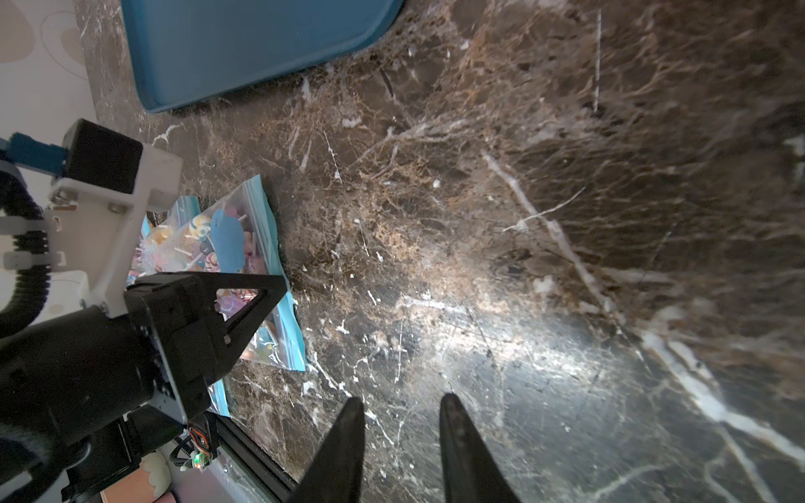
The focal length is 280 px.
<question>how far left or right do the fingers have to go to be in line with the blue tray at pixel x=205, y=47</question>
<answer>17.5 centimeters left</answer>
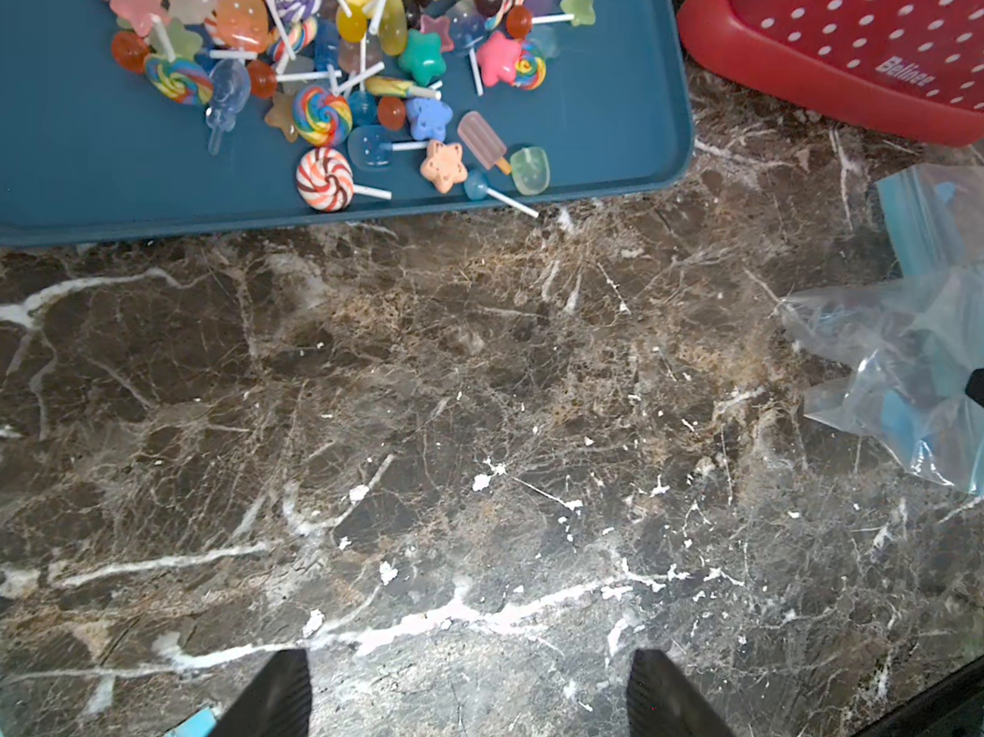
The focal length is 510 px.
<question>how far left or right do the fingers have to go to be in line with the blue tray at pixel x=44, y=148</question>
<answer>17.8 centimeters left</answer>
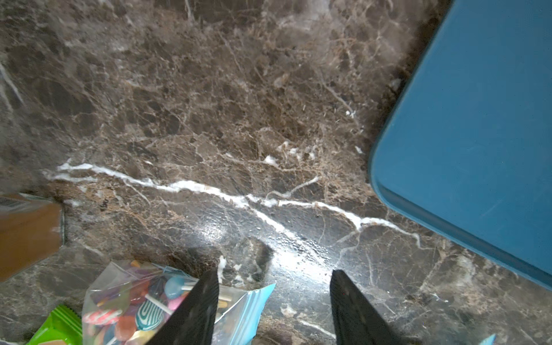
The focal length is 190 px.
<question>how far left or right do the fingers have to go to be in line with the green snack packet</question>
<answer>18.8 centimeters left</answer>
